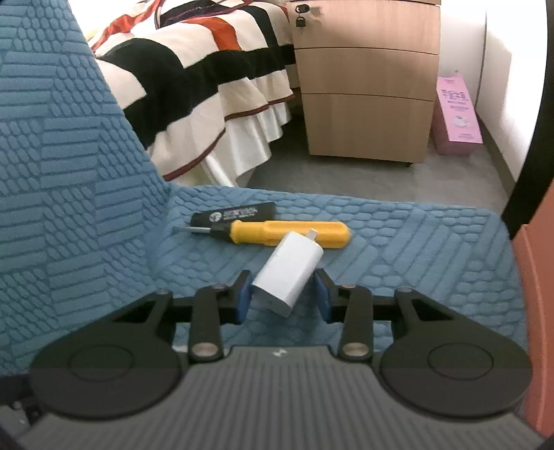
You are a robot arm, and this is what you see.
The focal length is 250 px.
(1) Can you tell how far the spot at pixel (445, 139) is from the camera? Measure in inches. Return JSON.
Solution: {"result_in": 30.4}
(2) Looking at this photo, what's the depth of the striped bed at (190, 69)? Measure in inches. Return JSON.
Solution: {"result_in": 14.4}
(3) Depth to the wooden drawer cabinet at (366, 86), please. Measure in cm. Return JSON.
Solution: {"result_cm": 64.1}
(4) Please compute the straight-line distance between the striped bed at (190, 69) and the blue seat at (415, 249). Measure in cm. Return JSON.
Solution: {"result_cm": 41.8}
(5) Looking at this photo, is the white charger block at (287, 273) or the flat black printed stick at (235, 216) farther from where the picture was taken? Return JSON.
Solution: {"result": "flat black printed stick"}
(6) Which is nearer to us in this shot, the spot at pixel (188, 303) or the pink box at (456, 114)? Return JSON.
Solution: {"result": "spot at pixel (188, 303)"}
